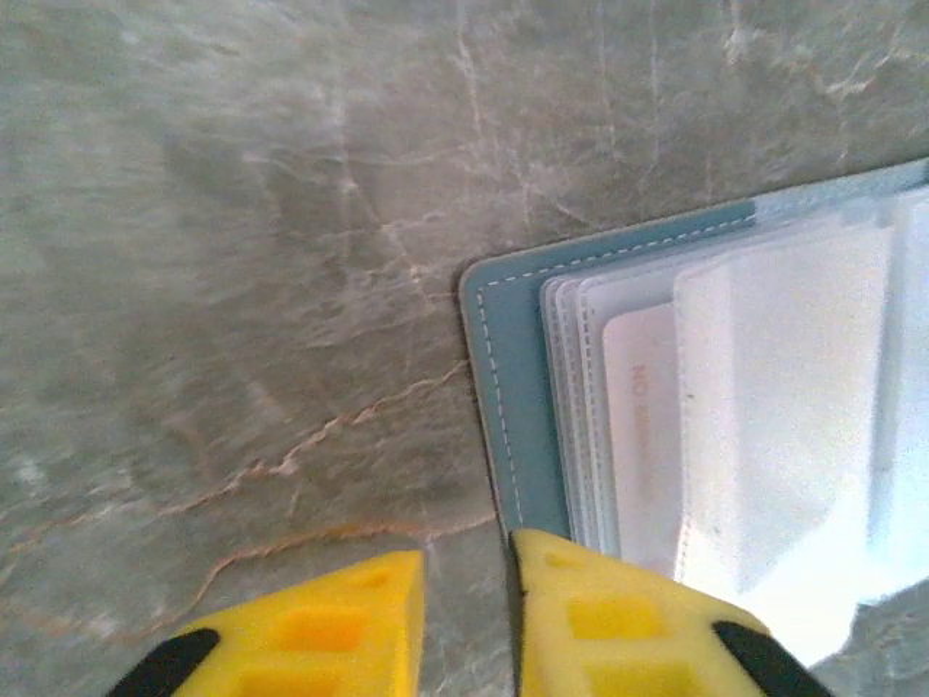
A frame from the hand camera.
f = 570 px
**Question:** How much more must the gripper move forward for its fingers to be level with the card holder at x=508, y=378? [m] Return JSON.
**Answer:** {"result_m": 0.023}

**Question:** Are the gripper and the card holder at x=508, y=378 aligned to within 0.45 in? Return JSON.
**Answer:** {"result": false}

